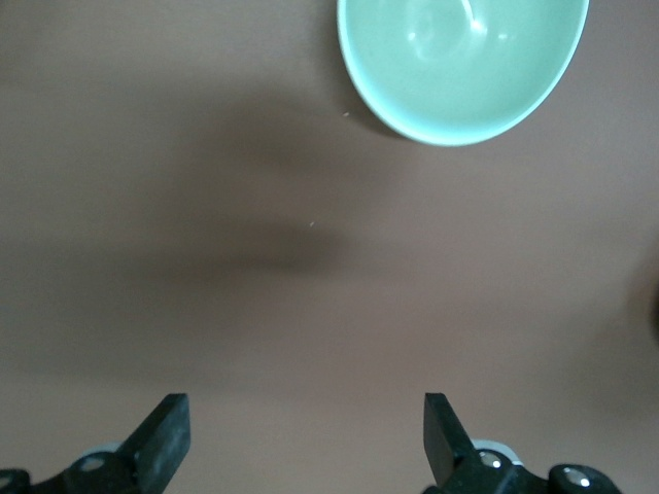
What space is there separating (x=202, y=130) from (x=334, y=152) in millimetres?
90

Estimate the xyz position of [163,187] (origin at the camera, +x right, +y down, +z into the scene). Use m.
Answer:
(-0.118, -0.044, 0.277)

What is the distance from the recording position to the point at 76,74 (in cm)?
24.2

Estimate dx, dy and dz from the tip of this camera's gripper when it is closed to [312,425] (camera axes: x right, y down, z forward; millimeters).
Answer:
(-10, 109, 226)

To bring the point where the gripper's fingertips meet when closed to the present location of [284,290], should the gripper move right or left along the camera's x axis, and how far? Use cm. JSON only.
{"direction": "left", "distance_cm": 2.8}

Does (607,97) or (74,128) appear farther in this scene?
(607,97)

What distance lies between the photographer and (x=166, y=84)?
0.823 feet

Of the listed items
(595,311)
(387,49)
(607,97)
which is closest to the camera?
(387,49)

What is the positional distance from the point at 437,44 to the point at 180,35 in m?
0.158

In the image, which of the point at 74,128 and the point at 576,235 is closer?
the point at 74,128

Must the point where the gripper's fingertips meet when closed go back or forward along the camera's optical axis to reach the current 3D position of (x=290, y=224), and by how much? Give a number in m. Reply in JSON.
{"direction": "forward", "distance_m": 0.137}

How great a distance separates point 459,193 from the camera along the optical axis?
0.309 metres

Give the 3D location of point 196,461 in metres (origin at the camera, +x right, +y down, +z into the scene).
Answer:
(-0.134, 0.207, 0.390)

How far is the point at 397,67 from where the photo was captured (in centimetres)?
25.1

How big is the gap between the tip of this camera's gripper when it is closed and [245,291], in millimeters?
168

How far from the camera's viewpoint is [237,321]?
0.329 meters

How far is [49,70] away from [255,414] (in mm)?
311

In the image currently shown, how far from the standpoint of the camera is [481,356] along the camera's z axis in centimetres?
38.2

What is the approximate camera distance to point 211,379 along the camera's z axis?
0.350m

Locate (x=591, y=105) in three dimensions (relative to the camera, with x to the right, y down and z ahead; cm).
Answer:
(19.2, -10.8, 29.3)

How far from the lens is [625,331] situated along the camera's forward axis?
39.4 centimetres

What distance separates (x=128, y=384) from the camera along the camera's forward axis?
340mm

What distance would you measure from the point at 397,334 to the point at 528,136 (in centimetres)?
19.3

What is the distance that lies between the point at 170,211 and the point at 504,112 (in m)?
0.231

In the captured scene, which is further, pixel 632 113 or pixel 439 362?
pixel 439 362

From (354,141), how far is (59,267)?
0.767ft

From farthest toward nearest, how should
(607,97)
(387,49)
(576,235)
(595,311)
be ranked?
(595,311) > (576,235) > (607,97) > (387,49)
